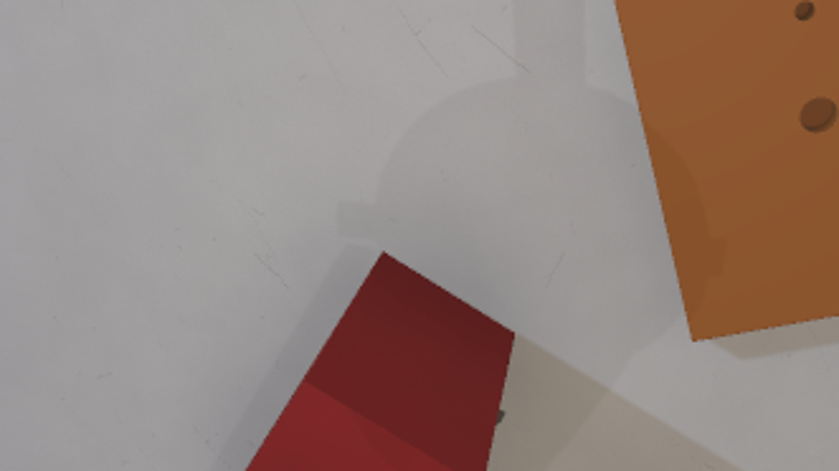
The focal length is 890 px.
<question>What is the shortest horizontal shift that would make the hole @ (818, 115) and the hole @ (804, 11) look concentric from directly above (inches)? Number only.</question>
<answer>1</answer>
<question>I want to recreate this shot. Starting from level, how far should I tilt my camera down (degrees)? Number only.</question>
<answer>65</answer>
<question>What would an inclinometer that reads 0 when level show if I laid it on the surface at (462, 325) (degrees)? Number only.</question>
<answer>90</answer>
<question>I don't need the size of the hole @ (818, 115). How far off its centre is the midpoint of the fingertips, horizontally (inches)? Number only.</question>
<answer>3</answer>
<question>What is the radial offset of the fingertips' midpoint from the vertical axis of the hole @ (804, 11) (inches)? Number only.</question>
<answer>3</answer>
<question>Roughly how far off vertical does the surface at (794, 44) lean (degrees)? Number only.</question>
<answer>90</answer>
